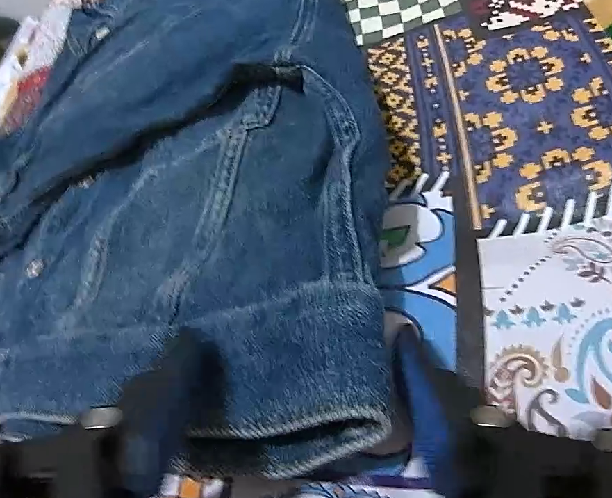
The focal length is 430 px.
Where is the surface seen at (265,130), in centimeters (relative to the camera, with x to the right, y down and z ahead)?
(-2.2, -6.5, 22.9)

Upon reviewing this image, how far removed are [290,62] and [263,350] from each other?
0.184m

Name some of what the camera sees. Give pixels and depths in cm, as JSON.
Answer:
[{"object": "patchwork bedspread", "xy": [604, 309], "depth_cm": 11.1}]

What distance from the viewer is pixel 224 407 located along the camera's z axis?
0.352ft

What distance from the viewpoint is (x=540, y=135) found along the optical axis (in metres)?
0.167

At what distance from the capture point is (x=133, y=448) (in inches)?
2.81

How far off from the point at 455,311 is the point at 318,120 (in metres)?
0.122

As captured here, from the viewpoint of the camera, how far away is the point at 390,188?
0.196 meters

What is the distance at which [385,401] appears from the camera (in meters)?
0.099

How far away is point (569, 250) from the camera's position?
134 mm

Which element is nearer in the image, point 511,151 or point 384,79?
point 511,151

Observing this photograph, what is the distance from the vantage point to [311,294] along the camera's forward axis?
121 millimetres

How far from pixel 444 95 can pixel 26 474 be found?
9.09 inches

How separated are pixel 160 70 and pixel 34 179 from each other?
183 mm

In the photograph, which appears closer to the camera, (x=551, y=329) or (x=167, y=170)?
(x=551, y=329)

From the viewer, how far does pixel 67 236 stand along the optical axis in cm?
27.4

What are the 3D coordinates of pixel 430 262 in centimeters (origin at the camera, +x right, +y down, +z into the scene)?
(4.7, 0.5, 15.6)
